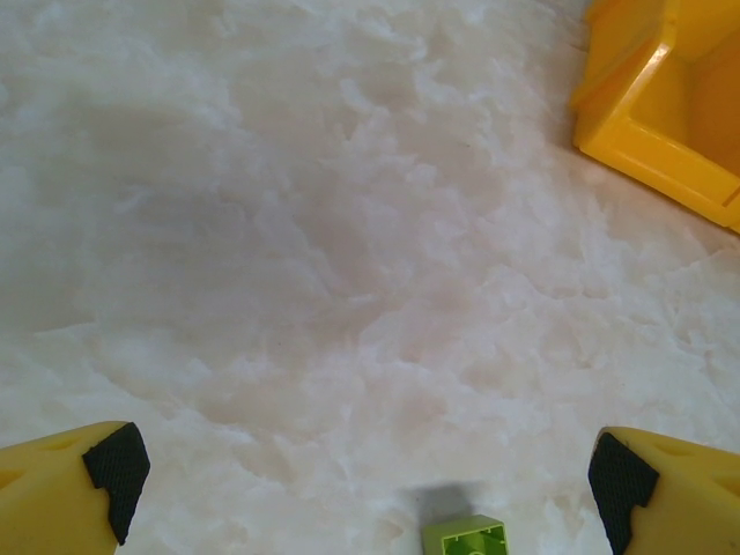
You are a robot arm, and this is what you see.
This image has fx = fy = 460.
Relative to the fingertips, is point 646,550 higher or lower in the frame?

Point 646,550 is lower in the frame.

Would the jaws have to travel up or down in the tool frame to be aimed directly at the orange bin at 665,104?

Shift up.

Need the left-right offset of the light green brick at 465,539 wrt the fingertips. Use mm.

That's 46 millimetres right.

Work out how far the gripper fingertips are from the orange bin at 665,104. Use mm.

My estimate: 384 millimetres.

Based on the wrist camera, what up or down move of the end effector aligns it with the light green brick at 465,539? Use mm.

You need 125 millimetres down.

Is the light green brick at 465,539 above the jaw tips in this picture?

No.

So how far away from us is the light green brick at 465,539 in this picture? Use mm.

The depth is 207 millimetres.

